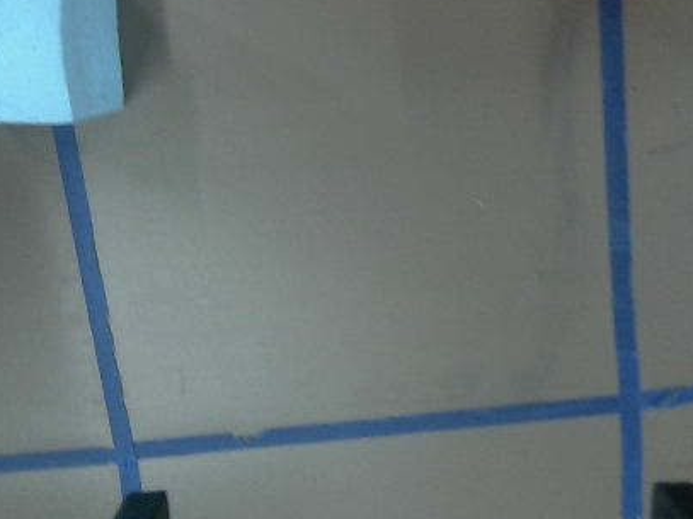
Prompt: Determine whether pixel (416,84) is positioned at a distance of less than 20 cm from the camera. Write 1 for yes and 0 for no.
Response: 0

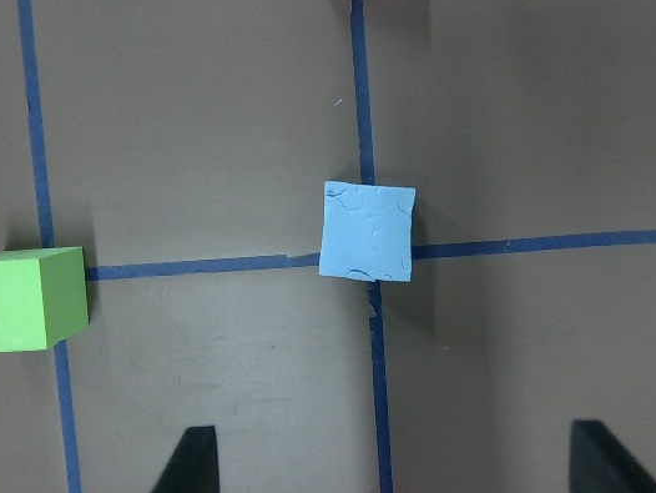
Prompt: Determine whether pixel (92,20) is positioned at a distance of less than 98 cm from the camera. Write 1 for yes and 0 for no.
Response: 1

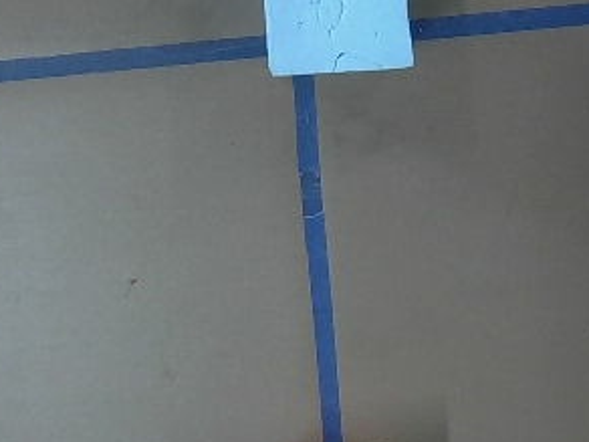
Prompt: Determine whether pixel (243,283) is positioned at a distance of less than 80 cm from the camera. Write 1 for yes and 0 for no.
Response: 1

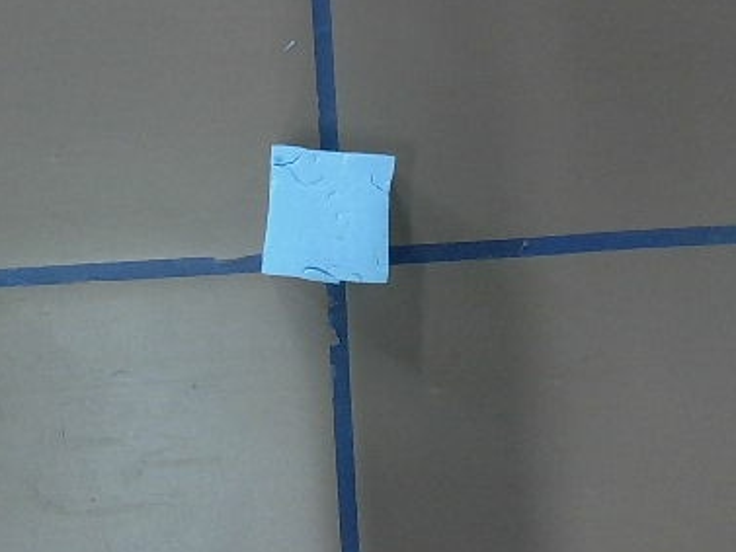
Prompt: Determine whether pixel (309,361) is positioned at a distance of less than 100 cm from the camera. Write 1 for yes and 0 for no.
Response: 1

